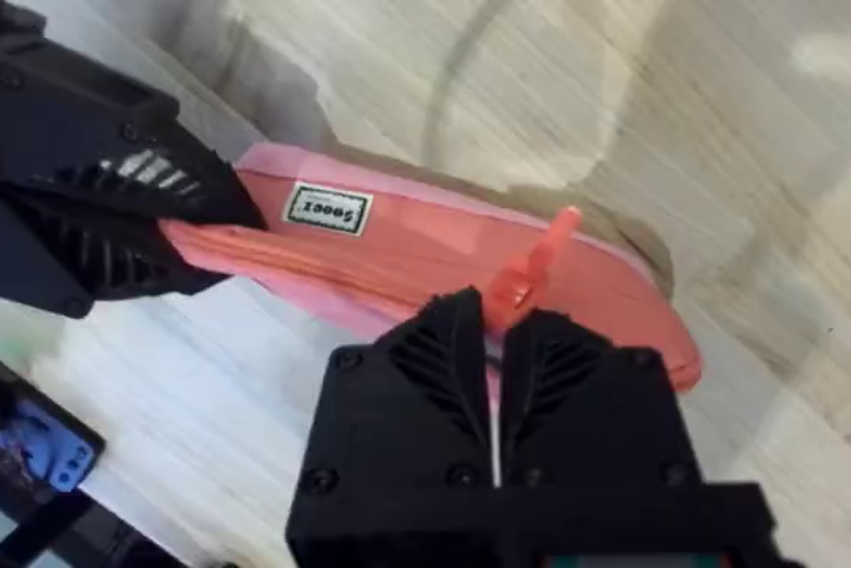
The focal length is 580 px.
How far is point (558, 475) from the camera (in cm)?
12.7
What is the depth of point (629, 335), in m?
0.219
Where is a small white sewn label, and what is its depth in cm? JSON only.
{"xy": [327, 207], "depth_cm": 25.6}
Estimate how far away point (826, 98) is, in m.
0.242
